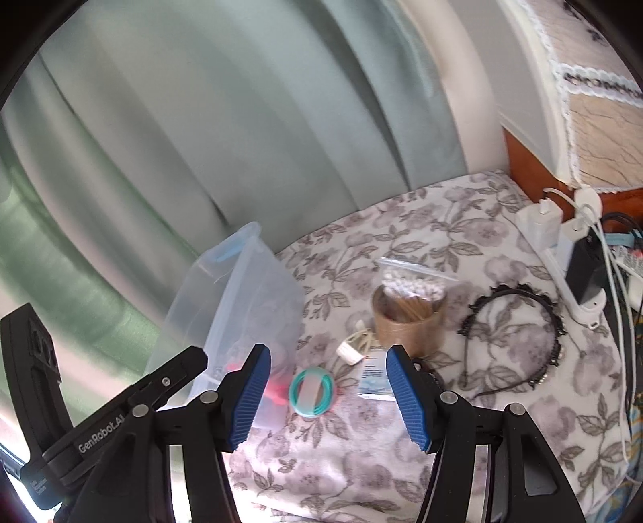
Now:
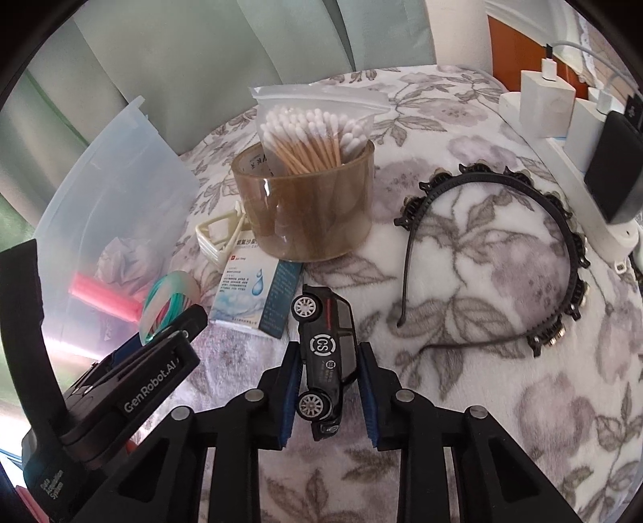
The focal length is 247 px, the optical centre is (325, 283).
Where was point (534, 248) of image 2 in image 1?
[533, 331]
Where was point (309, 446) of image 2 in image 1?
[420, 455]
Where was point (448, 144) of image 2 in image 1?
[484, 266]
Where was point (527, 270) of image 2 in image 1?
[528, 345]
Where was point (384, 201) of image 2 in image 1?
[450, 316]
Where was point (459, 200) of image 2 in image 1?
[491, 309]
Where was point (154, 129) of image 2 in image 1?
[271, 251]
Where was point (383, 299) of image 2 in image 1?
[454, 373]
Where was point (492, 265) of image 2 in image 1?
[508, 346]
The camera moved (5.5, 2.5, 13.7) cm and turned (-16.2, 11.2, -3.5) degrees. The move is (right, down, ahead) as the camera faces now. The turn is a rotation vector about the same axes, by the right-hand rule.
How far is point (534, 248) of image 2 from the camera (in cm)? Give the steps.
In image 1: (533, 331)
Lens distortion: too large to triangulate
Estimated depth ~ 11.3 cm
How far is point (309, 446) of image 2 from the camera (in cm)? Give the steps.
In image 1: (420, 455)
Lens distortion: too large to triangulate
Estimated depth ~ 11.9 cm
